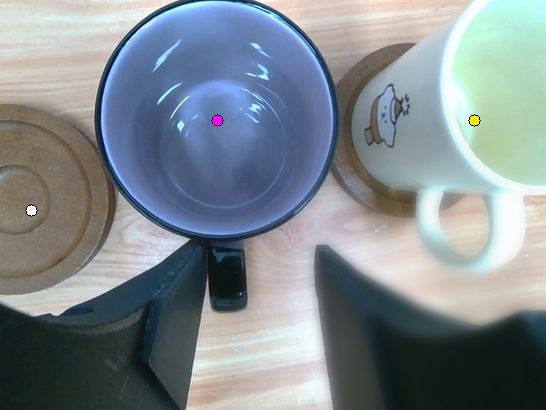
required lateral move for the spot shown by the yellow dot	Right.
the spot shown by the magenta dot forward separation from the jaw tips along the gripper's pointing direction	69 millimetres.
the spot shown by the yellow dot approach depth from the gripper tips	92 millimetres.
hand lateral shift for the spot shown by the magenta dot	Left 24 millimetres.
